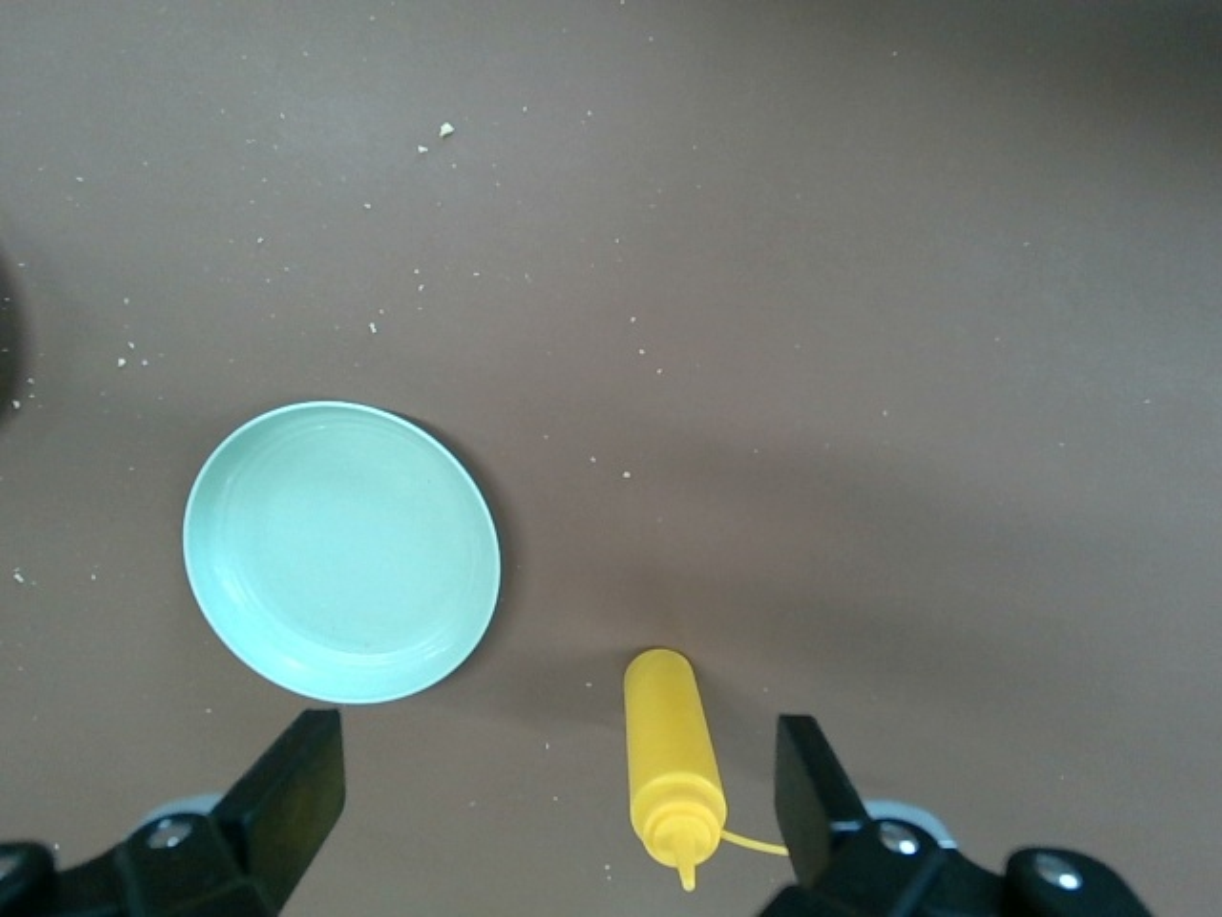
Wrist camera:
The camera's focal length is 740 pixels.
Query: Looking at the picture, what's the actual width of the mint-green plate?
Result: 19.7 cm
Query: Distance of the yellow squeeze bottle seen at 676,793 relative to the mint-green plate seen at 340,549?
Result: 26.2 cm
